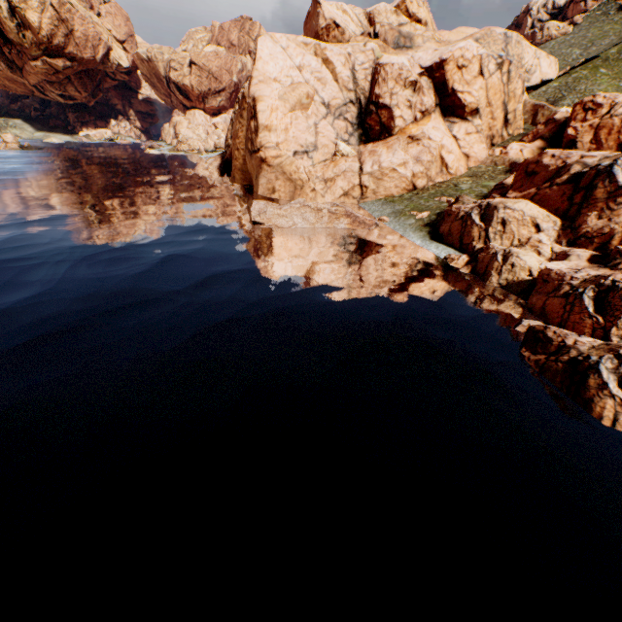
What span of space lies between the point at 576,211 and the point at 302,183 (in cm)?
2883

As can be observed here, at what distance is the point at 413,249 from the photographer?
26766 mm

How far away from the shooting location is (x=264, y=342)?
541 inches

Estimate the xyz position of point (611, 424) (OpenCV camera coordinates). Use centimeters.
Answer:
(1050, 395, 1086)

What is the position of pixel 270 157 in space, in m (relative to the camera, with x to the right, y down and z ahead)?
(-5.34, -20.26, 41.16)

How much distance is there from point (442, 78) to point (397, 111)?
7.42m

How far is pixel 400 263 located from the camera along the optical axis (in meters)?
23.5

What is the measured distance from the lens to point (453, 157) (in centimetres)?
4322

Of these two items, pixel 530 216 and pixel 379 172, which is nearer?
pixel 530 216

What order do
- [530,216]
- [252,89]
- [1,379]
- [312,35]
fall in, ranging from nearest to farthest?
[1,379], [530,216], [252,89], [312,35]

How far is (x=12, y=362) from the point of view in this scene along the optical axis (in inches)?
457

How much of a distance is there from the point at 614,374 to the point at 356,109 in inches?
1985

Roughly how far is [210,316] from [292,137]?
3856 cm

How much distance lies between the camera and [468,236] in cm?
2484

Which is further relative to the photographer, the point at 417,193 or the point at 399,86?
the point at 399,86

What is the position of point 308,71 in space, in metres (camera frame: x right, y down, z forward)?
(-0.35, -34.98, 45.41)

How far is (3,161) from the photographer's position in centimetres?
5269

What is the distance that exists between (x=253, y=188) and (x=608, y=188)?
4063 cm

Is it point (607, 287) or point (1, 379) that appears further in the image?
point (607, 287)

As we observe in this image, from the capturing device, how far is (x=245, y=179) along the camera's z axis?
49.3 m

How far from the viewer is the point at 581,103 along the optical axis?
135ft

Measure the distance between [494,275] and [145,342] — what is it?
21.1 meters

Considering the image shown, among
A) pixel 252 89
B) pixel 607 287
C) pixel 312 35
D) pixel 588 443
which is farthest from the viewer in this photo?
pixel 312 35
